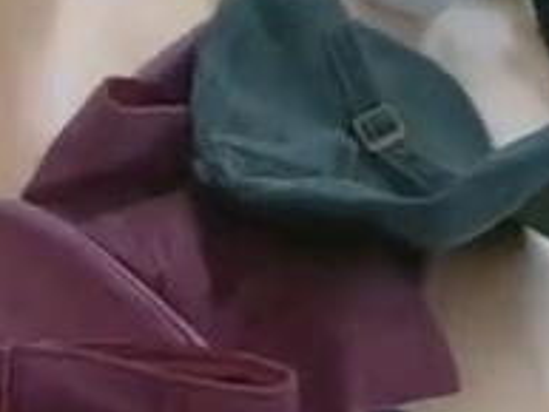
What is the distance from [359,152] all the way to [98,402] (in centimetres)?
19.8

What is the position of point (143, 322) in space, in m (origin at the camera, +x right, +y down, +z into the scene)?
(-0.051, 0.046, 0.363)

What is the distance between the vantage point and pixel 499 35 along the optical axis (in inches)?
27.21

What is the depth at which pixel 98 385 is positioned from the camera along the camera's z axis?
1.109 feet

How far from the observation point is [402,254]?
0.438 meters

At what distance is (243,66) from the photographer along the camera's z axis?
45.4 cm

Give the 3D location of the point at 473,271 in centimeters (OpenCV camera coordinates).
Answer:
(9.8, 3.5, 51.0)

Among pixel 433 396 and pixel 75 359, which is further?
pixel 433 396

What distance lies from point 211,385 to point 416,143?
0.635 feet

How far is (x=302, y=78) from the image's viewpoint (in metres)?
0.482

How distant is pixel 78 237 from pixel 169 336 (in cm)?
5.6

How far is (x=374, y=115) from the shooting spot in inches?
19.26

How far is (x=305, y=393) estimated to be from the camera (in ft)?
1.289

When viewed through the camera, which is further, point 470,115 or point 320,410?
point 470,115

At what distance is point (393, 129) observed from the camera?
19.12 inches

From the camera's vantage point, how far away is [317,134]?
459 mm

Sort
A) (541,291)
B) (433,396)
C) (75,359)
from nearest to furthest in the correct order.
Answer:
(75,359)
(433,396)
(541,291)

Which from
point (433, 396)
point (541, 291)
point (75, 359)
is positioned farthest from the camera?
point (541, 291)

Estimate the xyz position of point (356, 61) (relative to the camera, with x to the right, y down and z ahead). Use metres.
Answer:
(0.038, -0.071, 0.498)

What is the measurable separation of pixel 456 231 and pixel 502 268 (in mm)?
126

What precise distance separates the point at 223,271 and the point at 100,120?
0.271 feet

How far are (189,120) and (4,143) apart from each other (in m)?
0.100
